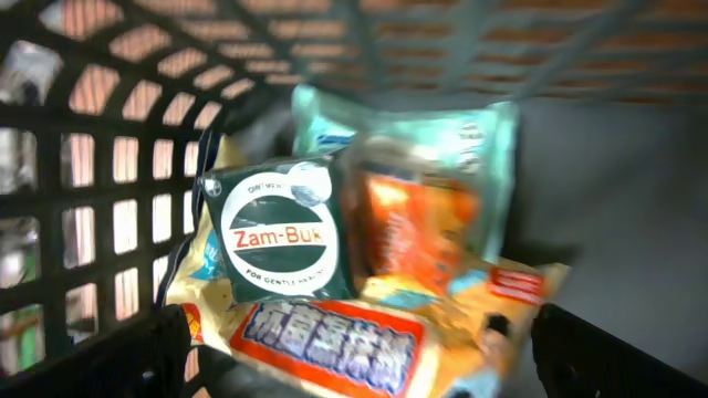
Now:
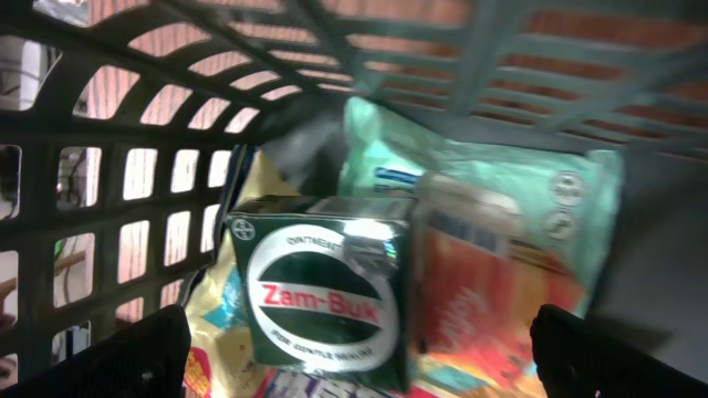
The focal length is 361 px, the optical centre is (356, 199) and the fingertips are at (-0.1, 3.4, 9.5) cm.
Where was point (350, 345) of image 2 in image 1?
[307, 269]
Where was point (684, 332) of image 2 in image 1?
[588, 246]
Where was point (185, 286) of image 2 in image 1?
[173, 259]
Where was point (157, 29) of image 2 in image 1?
[128, 32]
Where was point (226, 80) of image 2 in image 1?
[189, 76]
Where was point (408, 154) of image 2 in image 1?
[343, 122]
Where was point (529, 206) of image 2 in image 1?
[442, 150]
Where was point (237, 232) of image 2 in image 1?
[209, 191]
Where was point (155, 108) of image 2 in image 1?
[133, 101]
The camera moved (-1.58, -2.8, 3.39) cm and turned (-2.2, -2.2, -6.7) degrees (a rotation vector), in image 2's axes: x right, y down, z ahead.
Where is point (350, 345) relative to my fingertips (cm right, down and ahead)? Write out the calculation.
Same point in image 1: (307, 269)
Lens distortion: small
Corrected for the turn = (307, 269) rotated by (2.2, 2.2, 6.7) degrees = (314, 249)
Parallax in y = 249 - 345 = -96 px
Pixels from centre = 249 - 199 = 50 px
Depth = (focal length · move down - pixels from centre · move ahead) / parallax = (361 · (-2.8) - 50 · 3.39) / (-96) = (-1010.8 - 169.5) / (-96) = -1180.3 / (-96) = 12.3 cm
Right of the camera = (x - centre x) · depth / focal length = (350 - 356) · 12.3 / 361 = -0.2 cm
Down from the camera = (y - centre y) · depth / focal length = (345 - 199) · 12.3 / 361 = 5.0 cm
From the fingertips = (right, down, depth) - fingertips = (-0.2, 5.0, 12.3) - (-0.1, 3.4, 9.5) = (-0.1, 1.6, 2.8) cm
Between the fingers? no
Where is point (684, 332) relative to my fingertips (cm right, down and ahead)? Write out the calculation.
Same point in image 1: (588, 246)
Lens distortion: small
Corrected for the turn = (588, 246) rotated by (2.2, 2.2, 6.7) degrees = (600, 261)
Parallax in x = 600 - 684 = -84 px
Pixels from centre = 600 - 356 = 244 px
Depth = (focal length · move right - pixels from centre · move ahead) / parallax = (361 · (-1.58) - 244 · 3.39) / (-84) = (-570.38 - 827.16) / (-84) = -1397.54 / (-84) = 16.6 cm
Right of the camera ≈ 15.3 cm
Down from the camera ≈ 6.2 cm
From the fingertips = (right, down, depth) - fingertips = (15.3, 6.2, 16.6) - (-0.1, 3.4, 9.5) = (15.4, 2.8, 7.1) cm
Between the fingers? no
